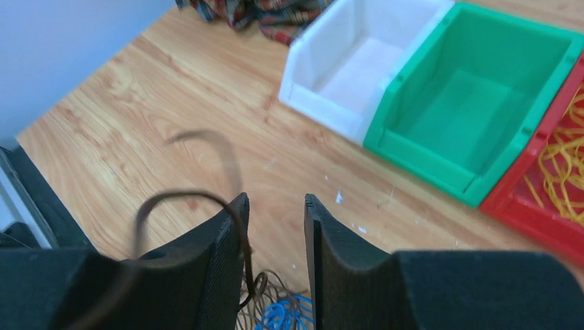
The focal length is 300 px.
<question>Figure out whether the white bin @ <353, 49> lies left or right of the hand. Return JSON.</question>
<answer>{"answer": "right"}</answer>
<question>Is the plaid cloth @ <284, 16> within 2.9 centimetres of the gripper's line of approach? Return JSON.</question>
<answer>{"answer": false}</answer>
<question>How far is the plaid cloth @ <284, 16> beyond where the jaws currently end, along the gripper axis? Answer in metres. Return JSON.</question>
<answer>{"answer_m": 0.377}</answer>
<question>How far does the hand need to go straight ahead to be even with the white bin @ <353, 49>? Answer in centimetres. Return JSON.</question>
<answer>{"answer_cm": 30.9}</answer>
